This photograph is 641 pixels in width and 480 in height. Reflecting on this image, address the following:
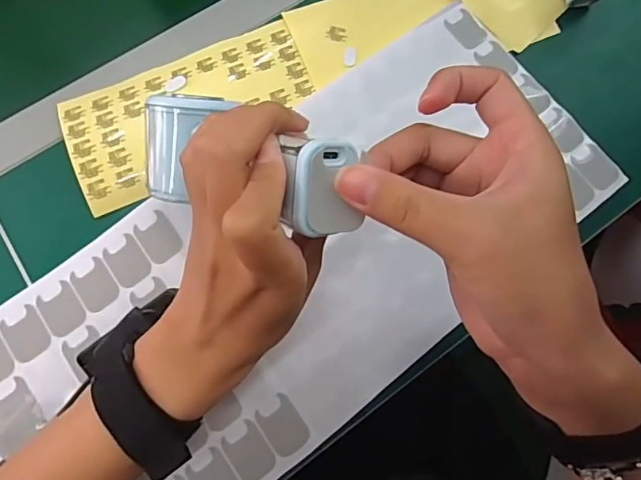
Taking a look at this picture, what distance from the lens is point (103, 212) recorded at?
356mm

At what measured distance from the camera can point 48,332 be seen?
32.7 cm

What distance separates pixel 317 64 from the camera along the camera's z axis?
0.376m

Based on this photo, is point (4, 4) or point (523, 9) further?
point (4, 4)

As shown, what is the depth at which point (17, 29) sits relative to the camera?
587 mm

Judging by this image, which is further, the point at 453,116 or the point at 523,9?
the point at 523,9

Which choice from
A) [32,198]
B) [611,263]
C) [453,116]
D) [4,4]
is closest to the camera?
[453,116]

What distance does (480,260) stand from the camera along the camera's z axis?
0.174m

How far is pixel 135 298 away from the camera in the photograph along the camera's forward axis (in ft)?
1.079

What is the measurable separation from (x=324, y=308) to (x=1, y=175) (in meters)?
0.268

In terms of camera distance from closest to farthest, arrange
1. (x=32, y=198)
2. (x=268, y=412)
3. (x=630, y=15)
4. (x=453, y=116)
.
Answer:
(x=453, y=116) < (x=268, y=412) < (x=32, y=198) < (x=630, y=15)

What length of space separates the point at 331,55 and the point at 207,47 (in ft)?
0.340

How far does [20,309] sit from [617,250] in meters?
1.100

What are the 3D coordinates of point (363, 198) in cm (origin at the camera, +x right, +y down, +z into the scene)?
(1.7, -1.7, 18.2)

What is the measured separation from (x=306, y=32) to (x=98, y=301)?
0.863 feet

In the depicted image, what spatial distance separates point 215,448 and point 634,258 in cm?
102.9

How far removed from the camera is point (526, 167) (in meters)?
0.180

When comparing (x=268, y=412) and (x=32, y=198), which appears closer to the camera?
(x=268, y=412)

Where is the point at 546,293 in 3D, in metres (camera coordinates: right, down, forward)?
(0.080, 0.018, 0.170)

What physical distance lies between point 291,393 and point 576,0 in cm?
38.8

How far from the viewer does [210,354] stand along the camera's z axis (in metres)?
0.237

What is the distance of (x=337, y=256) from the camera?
32.2 centimetres

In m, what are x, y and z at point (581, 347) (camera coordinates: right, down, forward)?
(0.097, 0.038, 0.180)
